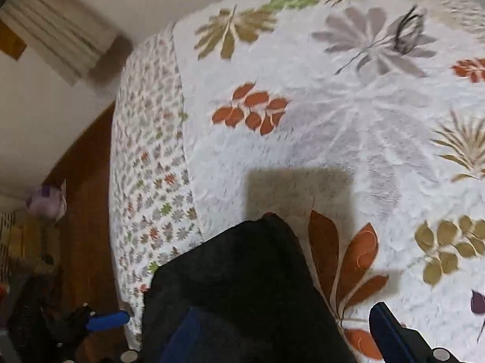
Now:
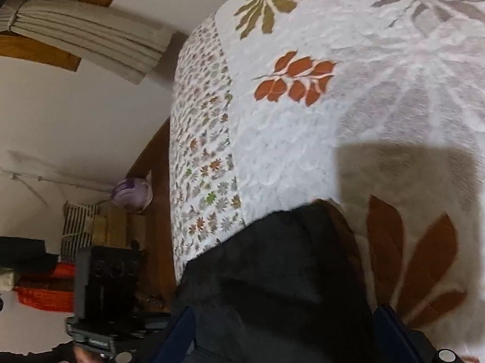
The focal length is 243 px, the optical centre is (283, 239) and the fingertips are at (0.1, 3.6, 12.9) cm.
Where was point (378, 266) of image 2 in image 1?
[319, 262]
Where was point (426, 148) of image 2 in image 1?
[355, 176]
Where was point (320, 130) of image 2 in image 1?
[271, 156]
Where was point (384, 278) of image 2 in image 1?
[325, 271]
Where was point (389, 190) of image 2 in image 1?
[326, 206]
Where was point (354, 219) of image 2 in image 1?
[298, 228]
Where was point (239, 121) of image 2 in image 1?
[196, 140]
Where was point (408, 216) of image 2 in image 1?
[341, 225]
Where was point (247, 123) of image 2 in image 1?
[204, 143]
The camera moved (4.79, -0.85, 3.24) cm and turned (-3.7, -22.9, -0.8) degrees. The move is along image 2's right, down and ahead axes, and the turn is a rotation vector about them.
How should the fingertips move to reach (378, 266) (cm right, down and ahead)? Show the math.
In image 1: (319, 262)
Lens distortion: too large to triangulate
Depth by eye ≈ 14.3 cm
Right of the camera ≈ 5.9 cm
Down from the camera ≈ 1.7 cm
From the fingertips = (right, down, depth) - fingertips = (5.9, 1.7, 14.3) - (0.1, 3.6, 12.9) = (5.8, -1.9, 1.4) cm
Between the fingers? no
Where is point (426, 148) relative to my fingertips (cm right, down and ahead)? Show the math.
In image 1: (355, 176)
Lens distortion: too large to triangulate
Depth by eye ≈ 12.8 cm
Right of the camera ≈ 9.1 cm
Down from the camera ≈ -5.9 cm
From the fingertips = (right, down, depth) - fingertips = (9.1, -5.9, 12.8) - (0.1, 3.6, 12.9) = (9.0, -9.5, -0.1) cm
Between the fingers? no
